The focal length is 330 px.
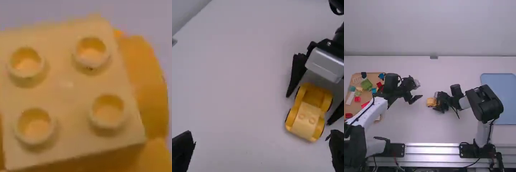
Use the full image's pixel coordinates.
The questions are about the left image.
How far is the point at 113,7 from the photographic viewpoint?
14.1cm

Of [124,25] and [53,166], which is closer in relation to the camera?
[53,166]

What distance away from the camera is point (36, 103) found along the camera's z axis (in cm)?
7.4

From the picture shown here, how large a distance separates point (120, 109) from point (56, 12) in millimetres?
79

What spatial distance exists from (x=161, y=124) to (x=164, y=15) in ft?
0.22

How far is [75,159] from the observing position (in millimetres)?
70

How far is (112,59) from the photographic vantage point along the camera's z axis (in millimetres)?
79

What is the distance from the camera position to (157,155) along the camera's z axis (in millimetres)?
83

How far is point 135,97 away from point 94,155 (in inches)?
0.78

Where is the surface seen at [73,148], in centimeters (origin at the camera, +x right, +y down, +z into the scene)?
(-0.3, 1.3, 6.9)

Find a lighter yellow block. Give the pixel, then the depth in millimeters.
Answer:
(67,90), 76 millimeters

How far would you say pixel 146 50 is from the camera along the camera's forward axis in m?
0.09

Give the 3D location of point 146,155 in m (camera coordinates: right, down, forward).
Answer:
(0.015, 0.018, 0.083)

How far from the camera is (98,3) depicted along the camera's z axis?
0.464ft

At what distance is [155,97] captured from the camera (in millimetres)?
84

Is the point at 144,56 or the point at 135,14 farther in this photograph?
the point at 135,14
